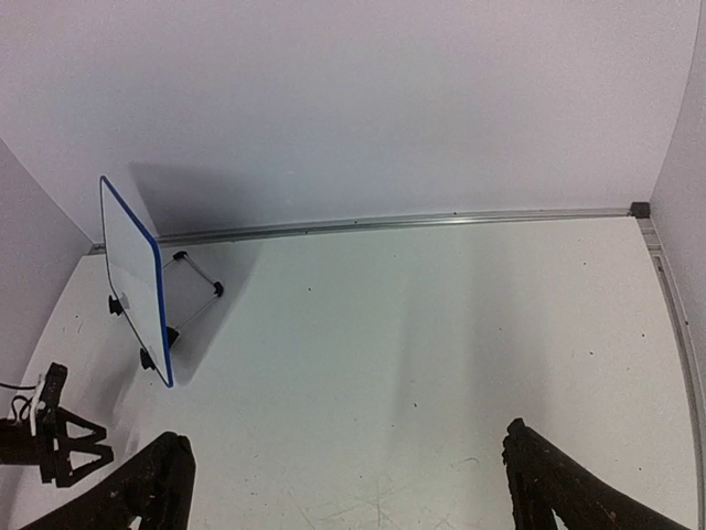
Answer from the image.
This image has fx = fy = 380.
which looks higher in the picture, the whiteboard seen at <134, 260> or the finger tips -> the whiteboard seen at <134, 260>
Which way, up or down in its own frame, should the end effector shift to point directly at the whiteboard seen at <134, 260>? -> down
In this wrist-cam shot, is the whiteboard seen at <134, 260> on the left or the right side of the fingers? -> left
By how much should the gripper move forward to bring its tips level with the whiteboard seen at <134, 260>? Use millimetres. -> 321 mm
